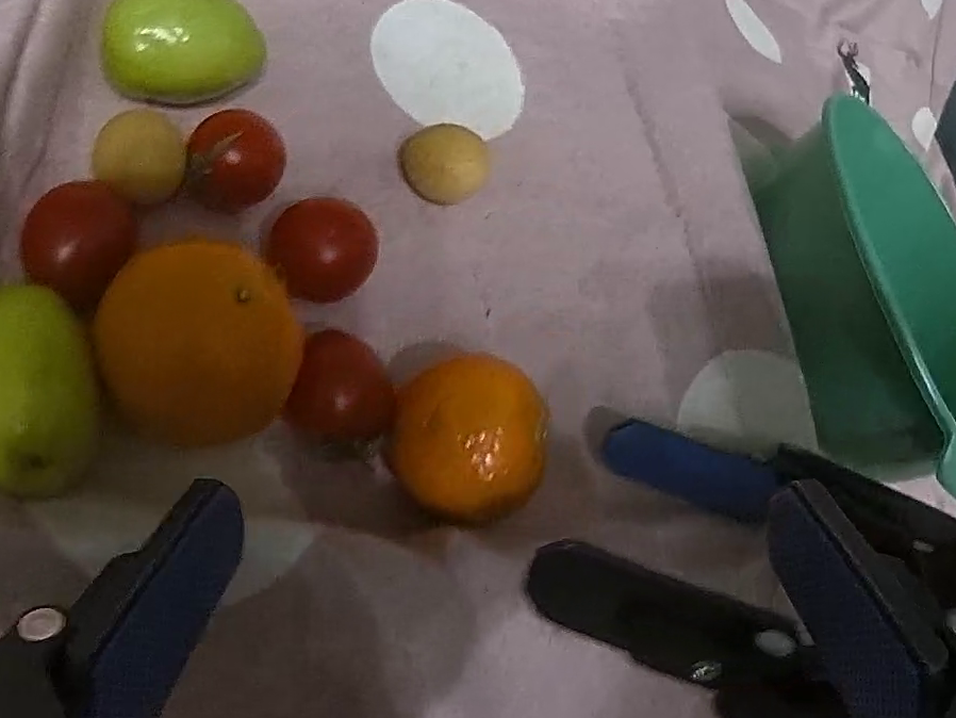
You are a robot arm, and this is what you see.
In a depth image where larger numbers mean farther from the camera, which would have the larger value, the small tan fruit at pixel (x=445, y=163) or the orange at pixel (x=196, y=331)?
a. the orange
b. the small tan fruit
b
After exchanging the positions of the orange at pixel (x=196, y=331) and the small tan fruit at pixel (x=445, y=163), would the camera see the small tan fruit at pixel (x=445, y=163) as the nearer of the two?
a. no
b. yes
b
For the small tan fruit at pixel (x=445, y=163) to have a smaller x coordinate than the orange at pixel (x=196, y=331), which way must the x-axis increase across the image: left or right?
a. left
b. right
a
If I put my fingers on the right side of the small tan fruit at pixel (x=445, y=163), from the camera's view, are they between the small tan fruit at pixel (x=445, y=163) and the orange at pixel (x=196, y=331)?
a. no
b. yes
a
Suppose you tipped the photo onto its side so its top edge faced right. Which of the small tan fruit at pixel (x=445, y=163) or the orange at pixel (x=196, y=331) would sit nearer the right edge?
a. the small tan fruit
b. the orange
a
